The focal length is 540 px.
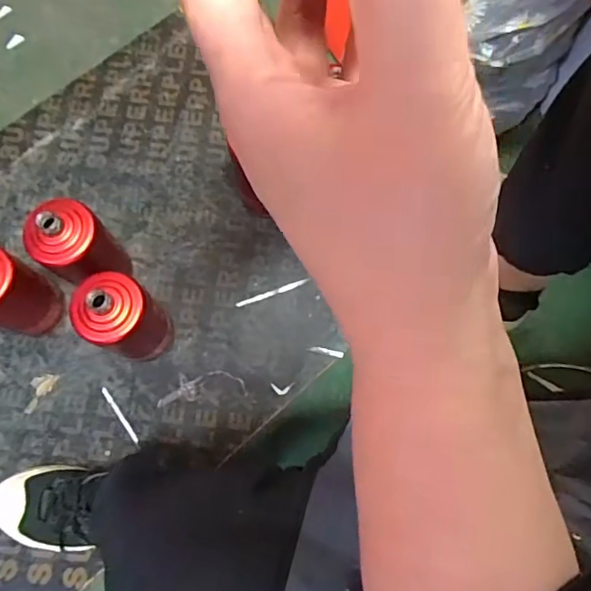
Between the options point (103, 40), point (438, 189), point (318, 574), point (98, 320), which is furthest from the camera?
point (103, 40)

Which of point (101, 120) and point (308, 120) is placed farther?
point (101, 120)

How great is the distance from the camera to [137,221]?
78.9 cm

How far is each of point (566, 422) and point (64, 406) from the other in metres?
0.604

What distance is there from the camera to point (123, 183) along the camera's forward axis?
0.805 metres

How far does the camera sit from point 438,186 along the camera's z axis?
123mm

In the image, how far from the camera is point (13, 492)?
0.656 metres

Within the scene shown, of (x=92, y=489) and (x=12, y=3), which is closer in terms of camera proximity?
(x=92, y=489)

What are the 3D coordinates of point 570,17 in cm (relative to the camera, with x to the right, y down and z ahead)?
(36.4, -36.8, 71.3)

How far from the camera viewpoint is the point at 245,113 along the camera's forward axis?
0.460ft

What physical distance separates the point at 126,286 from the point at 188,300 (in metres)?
0.164

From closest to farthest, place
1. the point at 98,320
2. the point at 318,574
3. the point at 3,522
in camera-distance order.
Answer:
the point at 318,574, the point at 98,320, the point at 3,522

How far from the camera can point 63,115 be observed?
83.6 cm

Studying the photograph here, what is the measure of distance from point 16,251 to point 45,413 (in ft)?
0.794

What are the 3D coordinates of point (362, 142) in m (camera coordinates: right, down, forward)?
(0.015, -0.034, 0.121)

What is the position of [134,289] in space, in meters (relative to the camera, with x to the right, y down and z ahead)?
(-0.180, -0.007, 0.602)

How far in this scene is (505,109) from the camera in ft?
2.923

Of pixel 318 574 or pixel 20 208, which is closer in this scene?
pixel 318 574

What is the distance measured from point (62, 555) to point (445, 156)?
71.7cm

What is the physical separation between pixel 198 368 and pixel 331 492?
48.9 centimetres

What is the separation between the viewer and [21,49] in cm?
101.0

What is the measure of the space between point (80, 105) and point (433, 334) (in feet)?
2.793

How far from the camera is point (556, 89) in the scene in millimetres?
885
